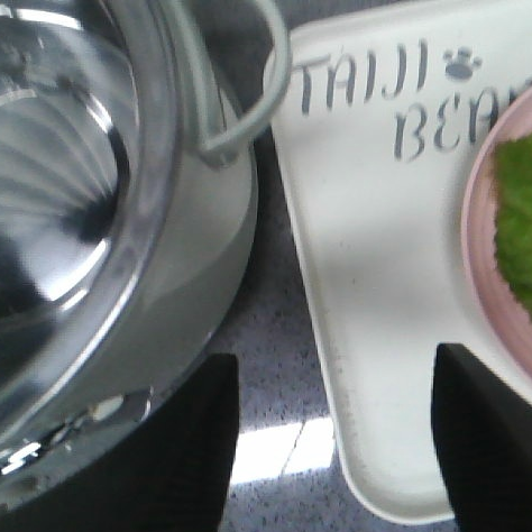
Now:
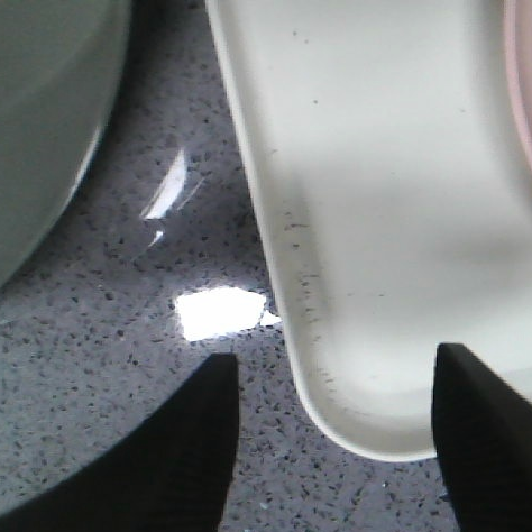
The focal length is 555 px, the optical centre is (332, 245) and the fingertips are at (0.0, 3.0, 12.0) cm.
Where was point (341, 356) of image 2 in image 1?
[371, 449]
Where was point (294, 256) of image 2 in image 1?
[340, 377]
